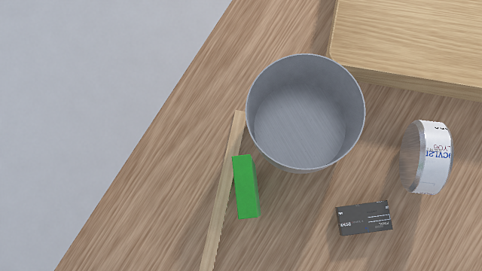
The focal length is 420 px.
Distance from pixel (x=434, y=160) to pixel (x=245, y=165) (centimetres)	20.2 cm
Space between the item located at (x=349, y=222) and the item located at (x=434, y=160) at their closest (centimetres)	2.5 cm
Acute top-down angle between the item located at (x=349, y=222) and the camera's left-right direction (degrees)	8 deg
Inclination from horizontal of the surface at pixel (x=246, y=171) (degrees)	0 deg
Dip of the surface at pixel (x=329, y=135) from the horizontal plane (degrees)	0 deg
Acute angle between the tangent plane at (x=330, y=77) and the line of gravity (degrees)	2 deg
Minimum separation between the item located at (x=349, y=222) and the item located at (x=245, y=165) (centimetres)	9.4 cm
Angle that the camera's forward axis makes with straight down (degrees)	11 deg
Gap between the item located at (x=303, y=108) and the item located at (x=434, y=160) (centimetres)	6.4 cm
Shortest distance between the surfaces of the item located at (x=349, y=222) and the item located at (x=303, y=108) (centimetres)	4.9 cm
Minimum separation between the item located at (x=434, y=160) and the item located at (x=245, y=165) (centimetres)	17.3 cm
